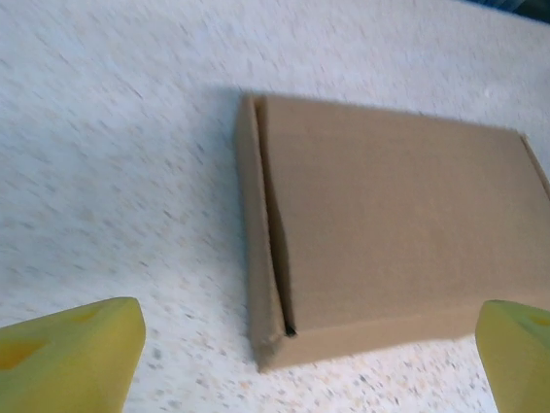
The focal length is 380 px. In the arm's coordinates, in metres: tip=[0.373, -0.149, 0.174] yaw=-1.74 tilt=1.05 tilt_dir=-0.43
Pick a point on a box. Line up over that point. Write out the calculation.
Box: pixel (401, 239)
Spot straight below the gripper: (194, 362)
Gap right in the picture ≈ 0.114 m
Gap up in the picture ≈ 0.076 m
Picture right, in the arm's axes = (cos(yaw), sin(yaw)) = (cos(-1.74), sin(-1.74)) = (-0.168, -0.986)
Picture up, in the arm's axes = (-sin(yaw), cos(yaw)) = (0.986, -0.168)
Move = gap right × picture right + gap up × picture up = 0.114 × (-0.168, -0.986) + 0.076 × (0.986, -0.168) = (0.056, -0.125) m
Goal = tip + move = (0.373, -0.149) + (0.056, -0.125) = (0.429, -0.274) m
Distance to move = √(0.056² + (-0.125)²) = 0.137 m
Lined up to begin with (within 0.02 m)? 0.137 ≥ 0.02, so no
